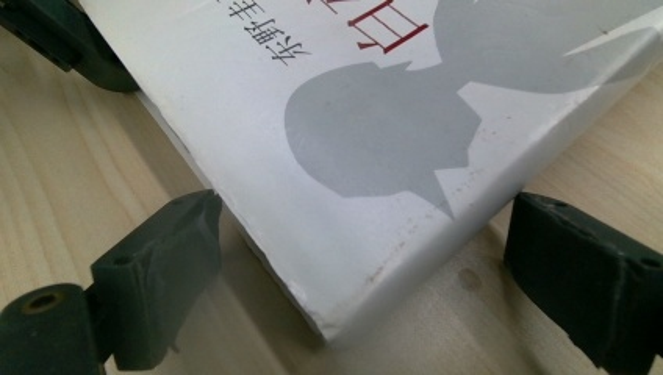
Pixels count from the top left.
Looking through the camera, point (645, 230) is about 104 millimetres away.
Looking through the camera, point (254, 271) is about 99 millimetres away.
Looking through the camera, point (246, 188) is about 66 millimetres away.
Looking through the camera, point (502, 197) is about 70 millimetres away.
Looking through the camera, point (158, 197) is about 111 millimetres away.
